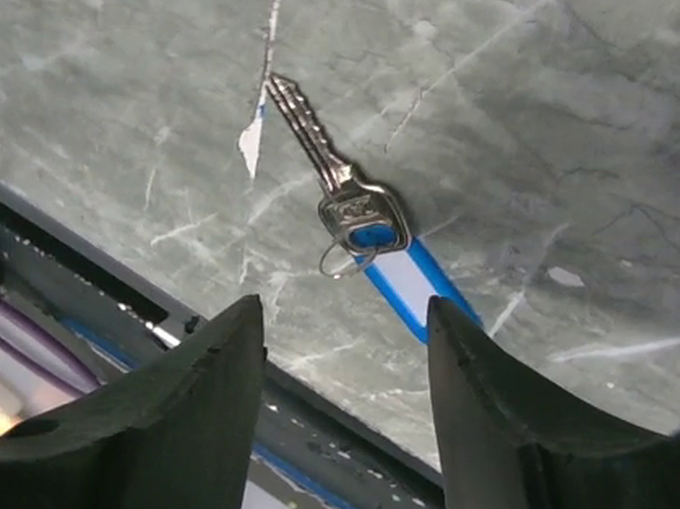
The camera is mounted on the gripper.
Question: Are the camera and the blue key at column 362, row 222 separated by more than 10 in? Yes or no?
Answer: no

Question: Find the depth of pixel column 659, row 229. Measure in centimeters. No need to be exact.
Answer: 12

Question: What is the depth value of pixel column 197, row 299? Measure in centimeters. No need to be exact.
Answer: 26

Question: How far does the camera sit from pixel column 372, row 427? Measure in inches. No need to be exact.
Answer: 10

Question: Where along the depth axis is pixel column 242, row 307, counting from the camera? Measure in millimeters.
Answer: 137

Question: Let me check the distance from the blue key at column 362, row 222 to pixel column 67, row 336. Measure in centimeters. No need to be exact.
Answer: 27

